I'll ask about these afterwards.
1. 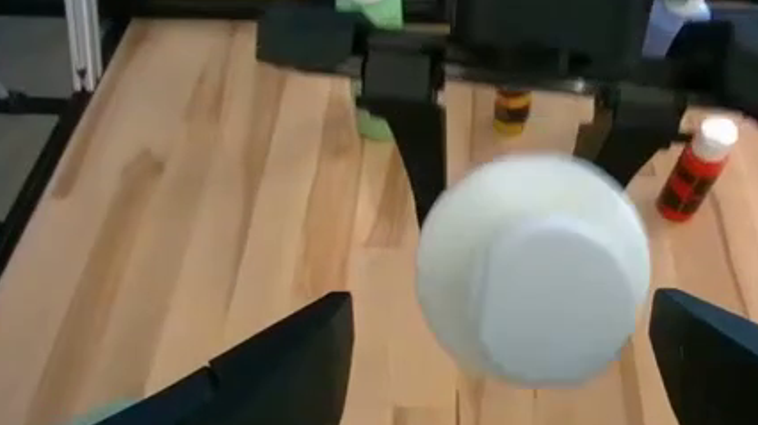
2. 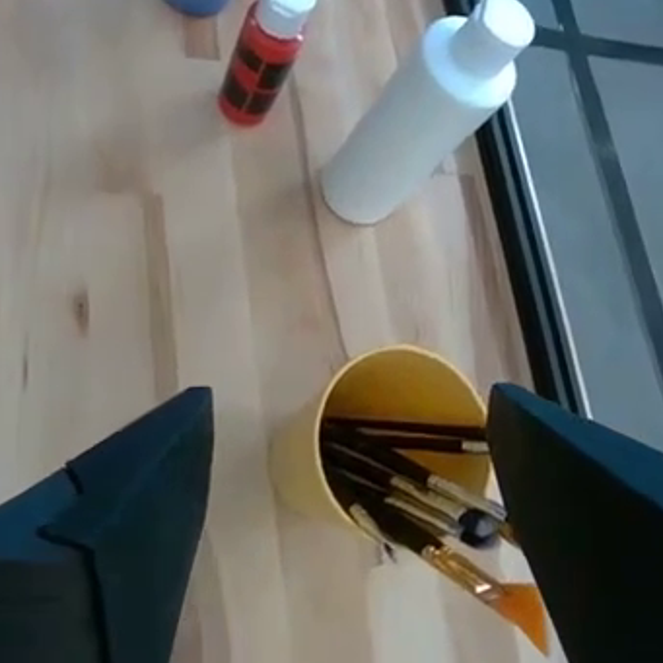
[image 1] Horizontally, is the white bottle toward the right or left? Right
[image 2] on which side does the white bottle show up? Right
